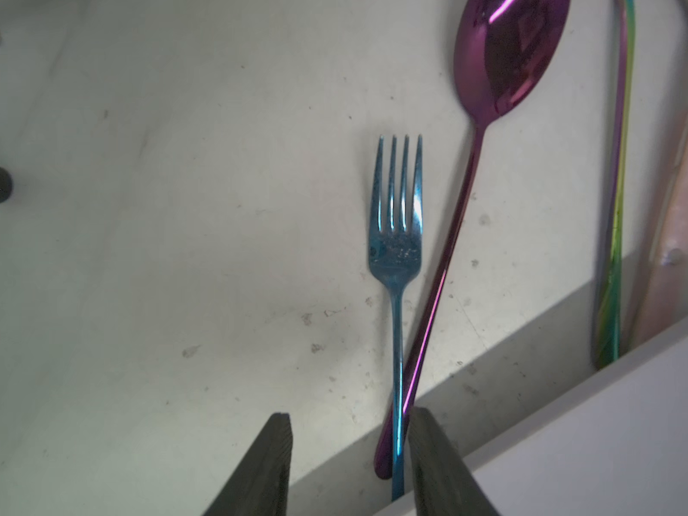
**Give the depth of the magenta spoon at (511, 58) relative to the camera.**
4.7 inches

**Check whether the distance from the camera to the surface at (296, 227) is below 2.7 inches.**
no

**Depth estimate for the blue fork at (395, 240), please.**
5.0 inches

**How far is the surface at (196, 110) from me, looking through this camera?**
4.9 inches

